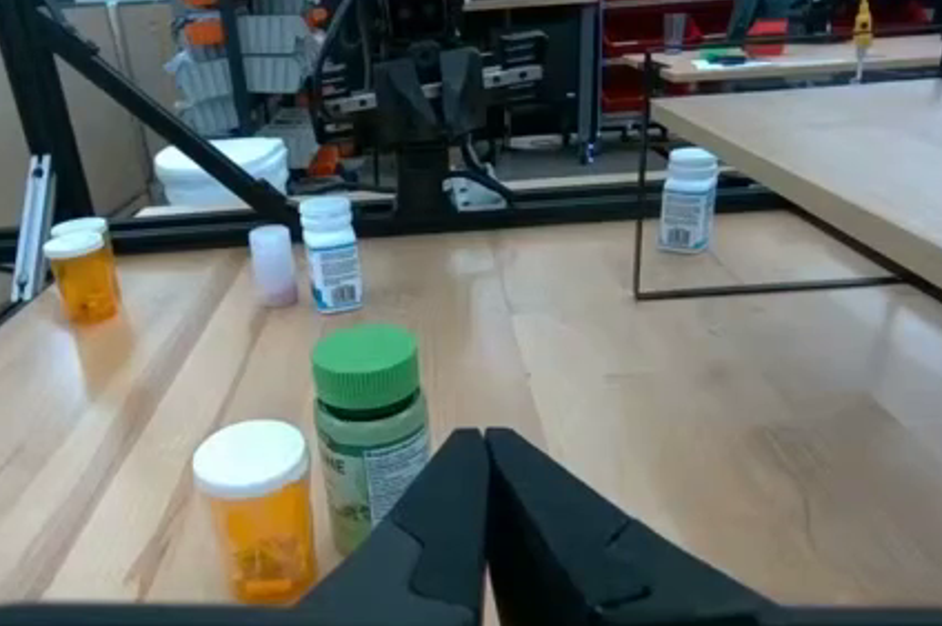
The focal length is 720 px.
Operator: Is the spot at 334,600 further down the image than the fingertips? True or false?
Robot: true
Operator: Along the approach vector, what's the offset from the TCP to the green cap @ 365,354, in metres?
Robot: 0.160 m
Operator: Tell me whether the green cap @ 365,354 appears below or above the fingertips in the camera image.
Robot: above
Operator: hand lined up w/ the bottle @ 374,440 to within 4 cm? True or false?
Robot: false
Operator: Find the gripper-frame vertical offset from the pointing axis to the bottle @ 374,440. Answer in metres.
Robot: down: 0.080 m
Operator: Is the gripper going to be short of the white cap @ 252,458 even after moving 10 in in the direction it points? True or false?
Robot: false
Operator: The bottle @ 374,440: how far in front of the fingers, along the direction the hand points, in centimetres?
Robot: 14.7 cm
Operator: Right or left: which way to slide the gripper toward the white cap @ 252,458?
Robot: left
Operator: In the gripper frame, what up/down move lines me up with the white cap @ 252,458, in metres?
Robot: down: 0.090 m
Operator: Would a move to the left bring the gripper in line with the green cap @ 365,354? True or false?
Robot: true
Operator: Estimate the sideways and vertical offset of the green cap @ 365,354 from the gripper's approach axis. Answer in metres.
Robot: left: 0.027 m and down: 0.049 m
